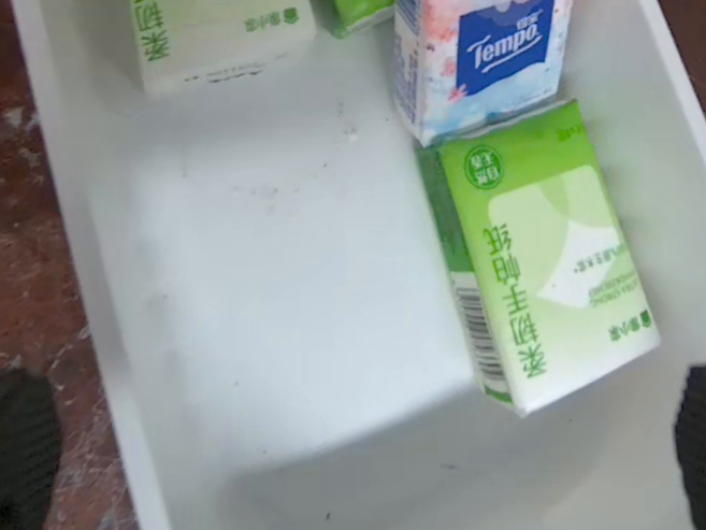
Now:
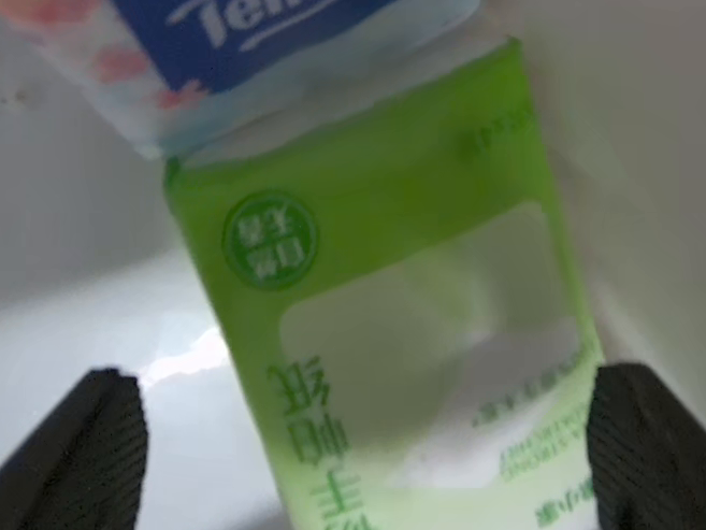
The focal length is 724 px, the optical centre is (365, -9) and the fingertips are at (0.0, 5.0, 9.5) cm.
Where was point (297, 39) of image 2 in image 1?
[499, 73]
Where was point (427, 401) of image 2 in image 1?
[553, 255]
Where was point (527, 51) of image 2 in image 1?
[580, 106]
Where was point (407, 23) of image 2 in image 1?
[532, 85]
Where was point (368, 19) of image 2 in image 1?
[521, 73]
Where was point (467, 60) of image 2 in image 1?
[555, 106]
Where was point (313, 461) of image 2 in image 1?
[503, 280]
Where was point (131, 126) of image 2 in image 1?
[435, 108]
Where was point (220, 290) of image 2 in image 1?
[461, 190]
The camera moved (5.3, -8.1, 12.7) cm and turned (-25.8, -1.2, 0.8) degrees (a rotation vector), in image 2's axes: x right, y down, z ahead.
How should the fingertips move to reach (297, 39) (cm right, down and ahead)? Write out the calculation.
Same point in image 1: (499, 73)
Lens distortion: small
Corrected for the turn = (499, 73) rotated by (25.8, 1.2, -0.8) degrees = (521, -266)
Parallax in y = -266 - 39 = -305 px
Pixels from centre = -266 - (-9) = -257 px
Depth = (focal length * move down - pixels from centre * move ahead) / parallax = (724 * (-8.1) - (-257) * 12.7) / (-305) = (-5864.4 - (-3263.9)) / (-305) = -2600.5 / (-305) = 8.5 cm
Right of the camera = (x - centre x) * depth / focal length = (297 - 365) * 8.5 / 724 = -0.8 cm
Down from the camera = (y - centre y) * depth / focal length = (39 - (-9)) * 8.5 / 724 = 0.6 cm
From the fingertips = (right, down, depth) - fingertips = (-0.8, 0.6, 8.5) - (0.0, 5.0, 9.5) = (-0.8, -4.4, -1.0) cm
Between the fingers? no
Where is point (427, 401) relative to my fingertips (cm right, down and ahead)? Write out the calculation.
Same point in image 1: (553, 255)
Lens distortion: small
Corrected for the turn = (553, 255) rotated by (25.8, 1.2, -0.8) degrees = (560, -84)
Parallax in y = -84 - 401 = -485 px
Pixels from centre = -84 - (-9) = -75 px
Depth = (focal length * move down - pixels from centre * move ahead) / parallax = (724 * (-8.1) - (-75) * 12.7) / (-485) = (-5864.4 - (-952.5)) / (-485) = -4911.9 / (-485) = 10.1 cm
Right of the camera ≈ 0.9 cm
Down from the camera ≈ 5.4 cm
From the fingertips = (right, down, depth) - fingertips = (0.9, 5.4, 10.1) - (0.0, 5.0, 9.5) = (0.9, 0.4, 0.6) cm
Between the fingers? yes
